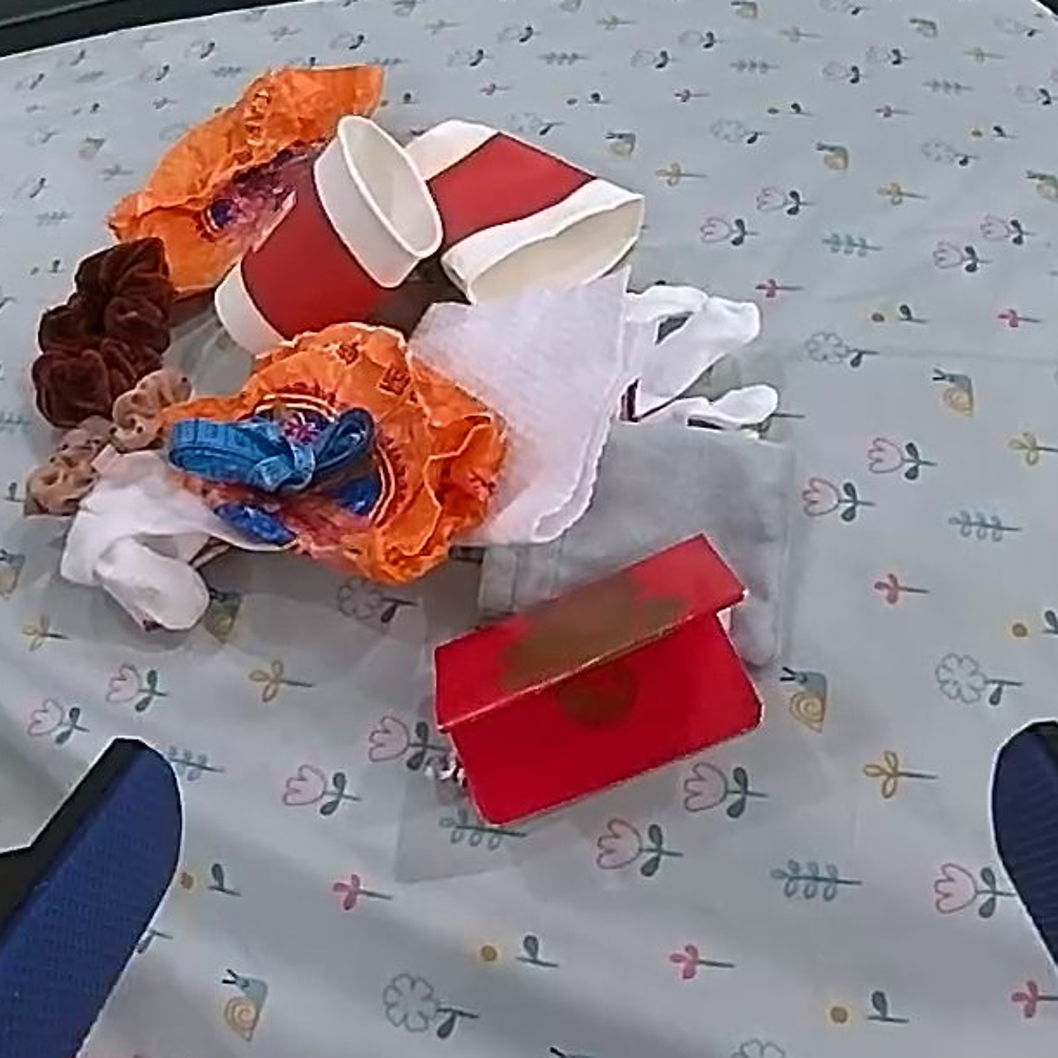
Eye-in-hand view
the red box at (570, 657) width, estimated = 6 cm
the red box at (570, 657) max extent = 9 cm
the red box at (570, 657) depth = 28 cm
